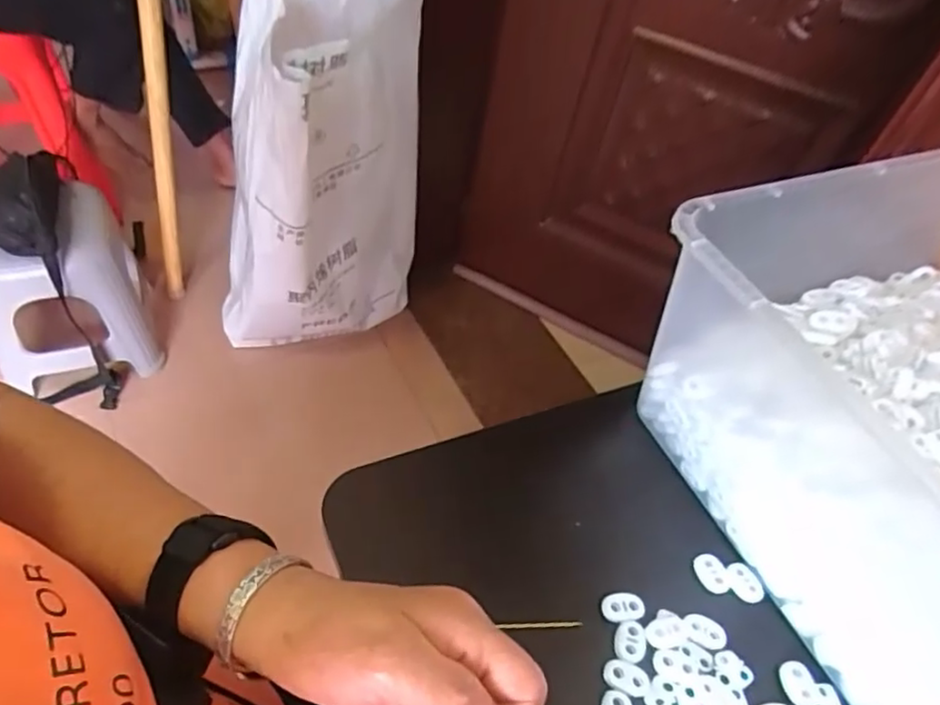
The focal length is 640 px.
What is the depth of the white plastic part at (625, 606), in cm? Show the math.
Opposite edges: (600, 608), (645, 608)
True size ≈ 2.5 cm
Size in the image = 645 − 600 = 45 px
Distance = focal length × true size / size in the image = 640 × 2.5 / 45 = 35.6 cm
